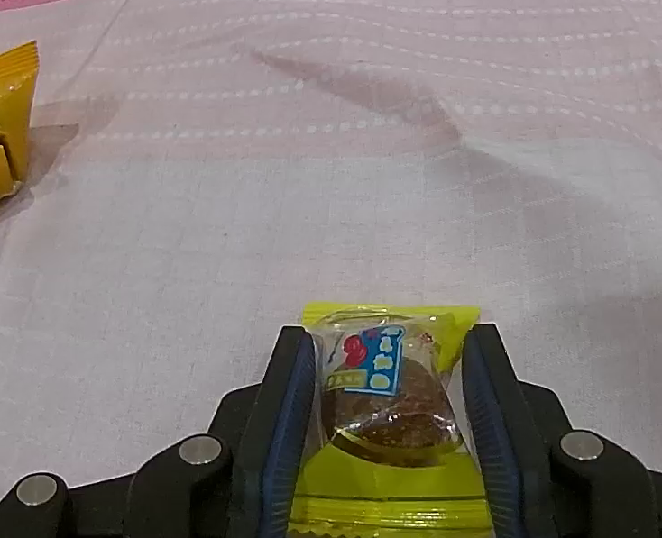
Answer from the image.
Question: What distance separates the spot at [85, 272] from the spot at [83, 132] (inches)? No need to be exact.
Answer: approx. 3 inches

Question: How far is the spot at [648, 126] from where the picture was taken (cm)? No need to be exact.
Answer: approx. 18 centimetres

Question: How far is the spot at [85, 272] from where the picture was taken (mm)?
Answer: approx. 169 millimetres

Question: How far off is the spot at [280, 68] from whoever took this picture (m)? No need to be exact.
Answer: approx. 0.21 metres

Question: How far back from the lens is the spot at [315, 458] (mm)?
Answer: approx. 111 millimetres

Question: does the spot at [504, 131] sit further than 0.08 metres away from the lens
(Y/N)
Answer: Y

